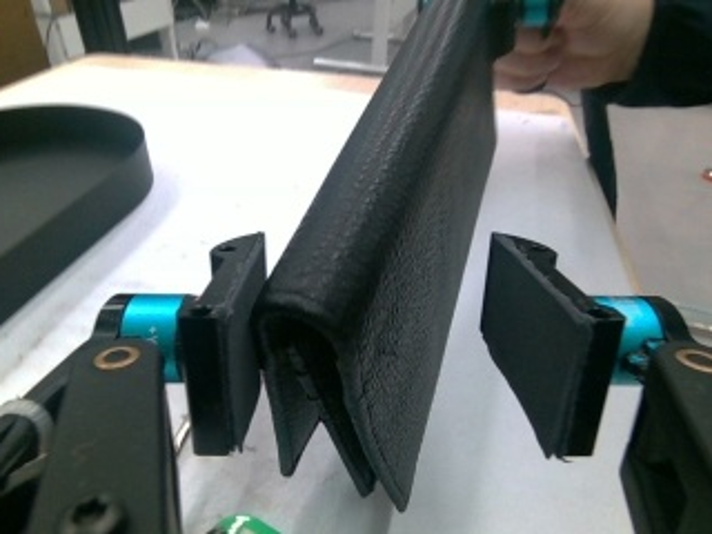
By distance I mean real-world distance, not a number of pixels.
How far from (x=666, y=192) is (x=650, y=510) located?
213.0cm

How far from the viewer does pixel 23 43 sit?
6.885 ft

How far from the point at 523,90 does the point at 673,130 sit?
2.523 meters

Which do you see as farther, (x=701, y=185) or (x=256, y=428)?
(x=701, y=185)

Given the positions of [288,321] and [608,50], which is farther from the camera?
[608,50]

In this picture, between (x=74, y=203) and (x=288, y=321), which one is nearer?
(x=288, y=321)

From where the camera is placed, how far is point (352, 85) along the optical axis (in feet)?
1.624

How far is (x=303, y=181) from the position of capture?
32.5 centimetres

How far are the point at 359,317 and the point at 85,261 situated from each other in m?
0.222

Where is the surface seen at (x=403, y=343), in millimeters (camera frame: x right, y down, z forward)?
(10, 16, 100)

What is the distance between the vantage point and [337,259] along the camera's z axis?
0.269 feet

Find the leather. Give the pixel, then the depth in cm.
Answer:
[397, 223], 9.1 cm

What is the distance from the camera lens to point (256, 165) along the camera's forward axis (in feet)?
1.116

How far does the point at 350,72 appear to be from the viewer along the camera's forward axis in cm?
255.6

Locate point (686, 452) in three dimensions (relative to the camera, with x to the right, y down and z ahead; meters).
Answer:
(0.038, 0.021, 0.057)

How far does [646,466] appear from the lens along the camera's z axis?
0.236 feet

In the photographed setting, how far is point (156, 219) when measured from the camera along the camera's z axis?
282 mm

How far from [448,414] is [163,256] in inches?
6.51
